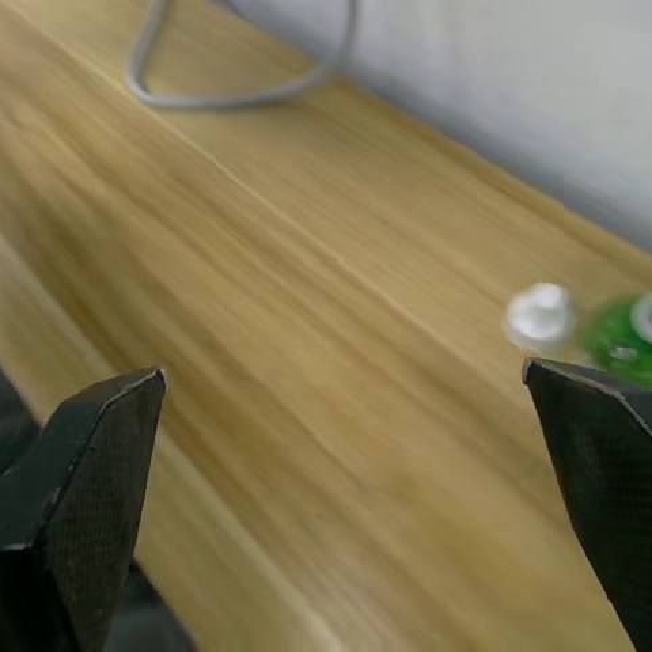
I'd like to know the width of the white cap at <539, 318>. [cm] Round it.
approx. 3 cm
